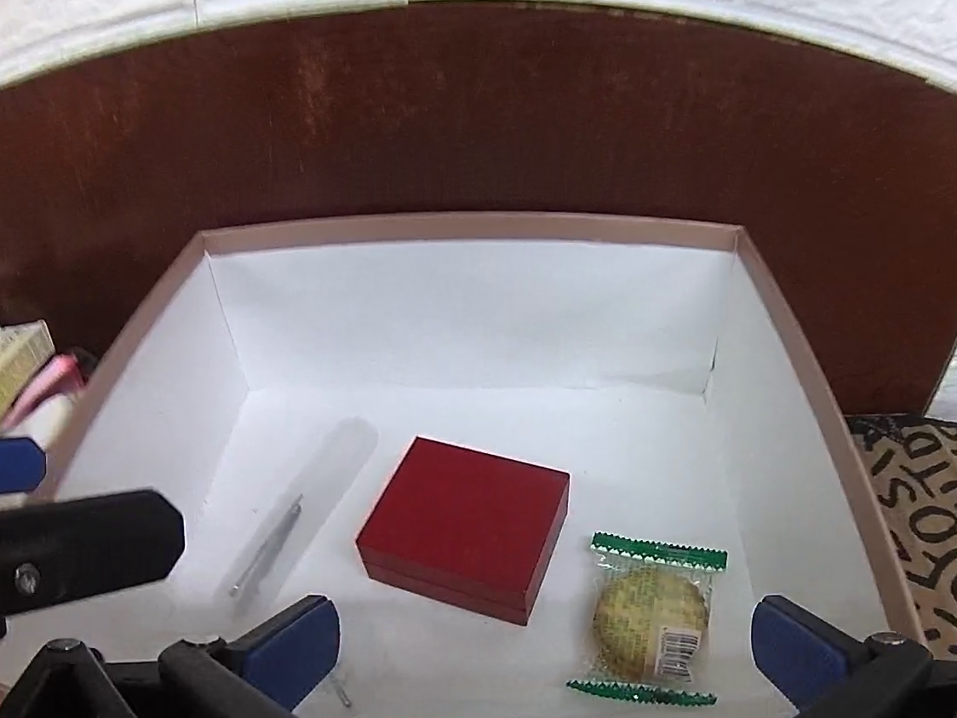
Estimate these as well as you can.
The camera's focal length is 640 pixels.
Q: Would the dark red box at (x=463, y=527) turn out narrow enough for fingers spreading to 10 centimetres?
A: Yes.
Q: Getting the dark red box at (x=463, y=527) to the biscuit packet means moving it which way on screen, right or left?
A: right
